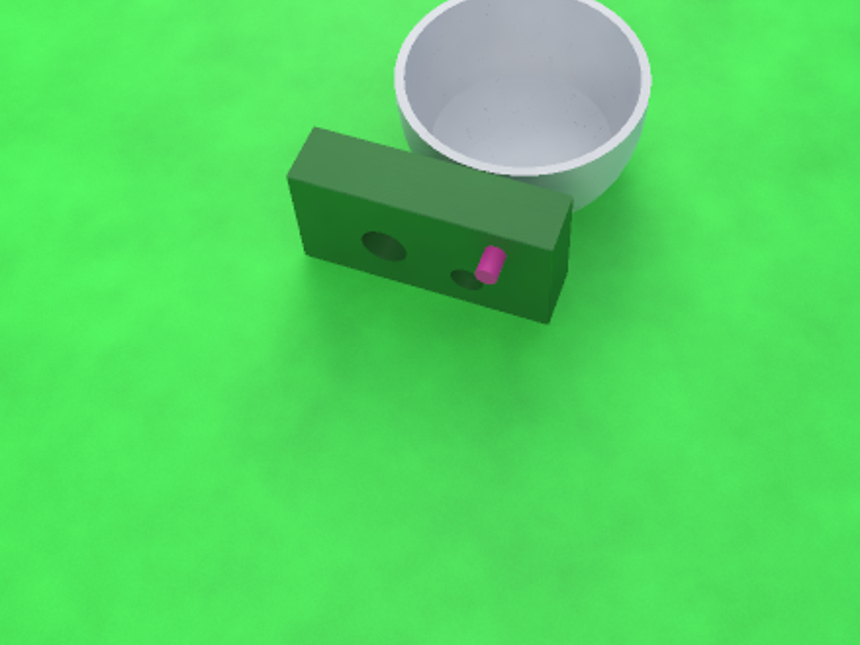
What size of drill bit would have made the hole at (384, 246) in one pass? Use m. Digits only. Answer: 0.02
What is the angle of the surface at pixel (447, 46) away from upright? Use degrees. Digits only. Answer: 7
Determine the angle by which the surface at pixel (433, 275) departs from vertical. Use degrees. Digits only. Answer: 0
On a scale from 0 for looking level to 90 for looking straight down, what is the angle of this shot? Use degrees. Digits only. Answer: 59
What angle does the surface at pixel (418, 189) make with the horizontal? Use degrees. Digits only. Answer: 0
